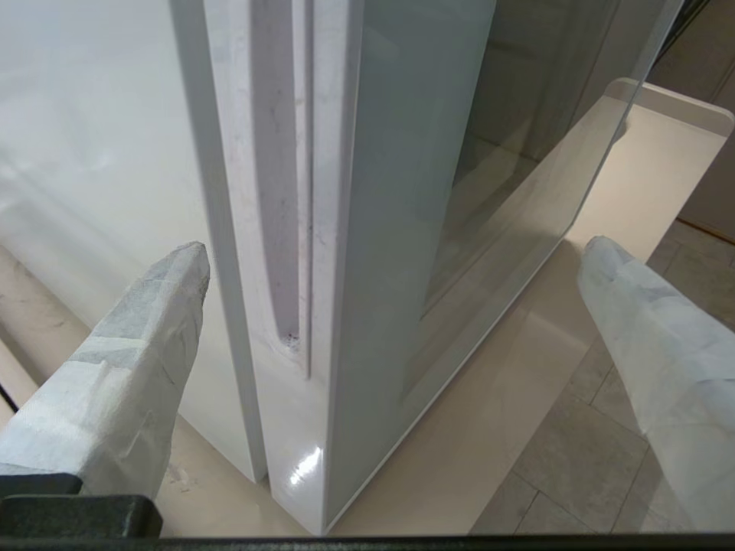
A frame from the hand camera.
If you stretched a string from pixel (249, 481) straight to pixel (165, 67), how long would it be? 0.266 m
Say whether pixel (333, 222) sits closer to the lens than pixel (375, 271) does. yep
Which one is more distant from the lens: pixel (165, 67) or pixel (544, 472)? pixel (544, 472)
